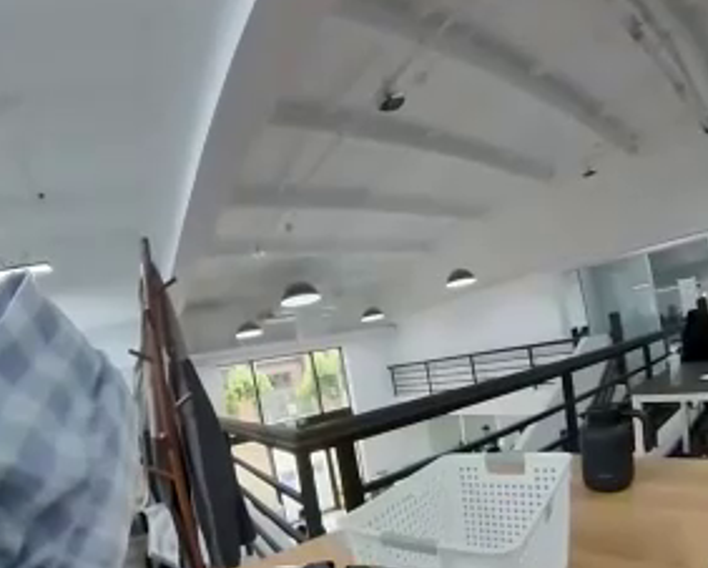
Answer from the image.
Query: Pixel <490, 147> and the basket at <475, 513>: which of them is farther from the lens? Answer in a sentence.
Result: The more distant is pixel <490, 147>.
Query: What's the depth to pixel <247, 187>? Roughly is fine. Answer in a sentence.
Result: It's roughly 15ft from the lens.
Query: Is pixel <433, 378> or is pixel <149, 476> the farther one from the camera? Answer in a sentence.
Result: Pixel <433, 378> is further.
Query: Is pixel <84, 136> nearer to the camera than pixel <224, 86>, or the other way round? Tell me briefly.
Result: Pixel <224, 86>.
Query: What's the camera's distance to pixel <480, 393>? Roughly is fine. Tell me briefly.
Result: 5ft from the camera.
